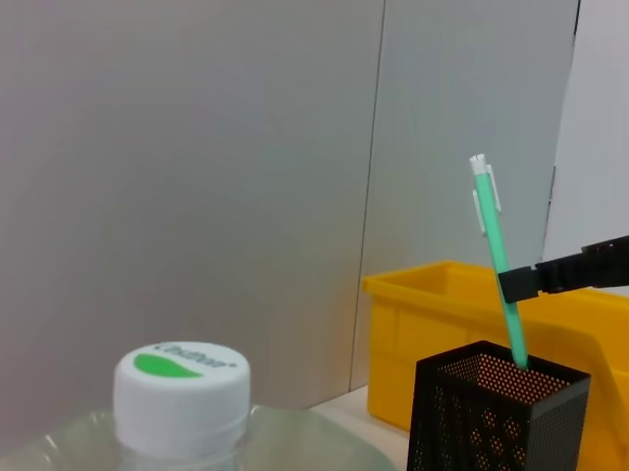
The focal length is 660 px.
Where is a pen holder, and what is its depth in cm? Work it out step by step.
Position in the image: (497, 427)
Opposite edges: (411, 424), (580, 440)
Span in the image = √((580 - 411)² + (440 - 424)²) = 170 px
Physical span ≈ 9.6 cm
Depth = focal length · physical span / span in the image = 660 · 9.6 / 170 = 37.3 cm
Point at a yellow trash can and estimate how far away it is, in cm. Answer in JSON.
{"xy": [434, 310], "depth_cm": 49.2}
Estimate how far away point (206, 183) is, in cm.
43.4
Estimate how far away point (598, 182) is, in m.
0.847
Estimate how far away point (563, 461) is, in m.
0.372
